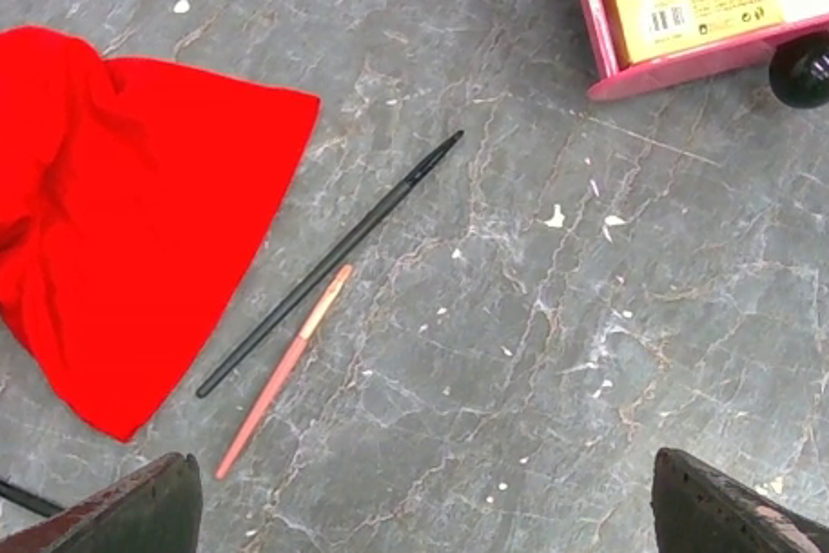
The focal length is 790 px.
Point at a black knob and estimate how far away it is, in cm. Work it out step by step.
Position in the image: (813, 62)
Opposite edges: (798, 38), (823, 104)
Size in pixels = sqrt((823 - 798)^2 + (104 - 38)^2) = 71 px
Physical size ≈ 2.8 cm
Depth = focal length * physical size / size in pixels = 790 * 2.8 / 71 = 31.2 cm
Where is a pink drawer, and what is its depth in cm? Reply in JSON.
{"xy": [648, 78], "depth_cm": 31.7}
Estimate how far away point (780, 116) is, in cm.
35.1
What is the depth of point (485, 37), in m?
0.36
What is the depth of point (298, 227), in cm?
34.2
